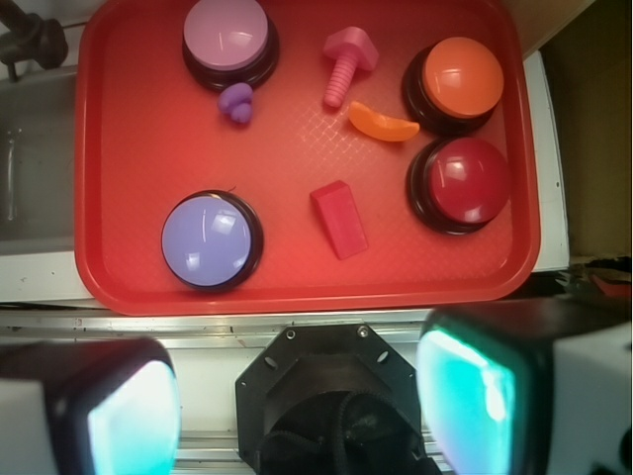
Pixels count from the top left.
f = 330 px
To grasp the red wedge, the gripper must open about 3.1 cm.
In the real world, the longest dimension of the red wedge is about 6.5 cm.
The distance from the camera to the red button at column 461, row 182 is 25.7 cm.
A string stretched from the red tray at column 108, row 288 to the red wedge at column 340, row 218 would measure 21.1 cm.
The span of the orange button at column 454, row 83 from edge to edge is 6.8 cm.
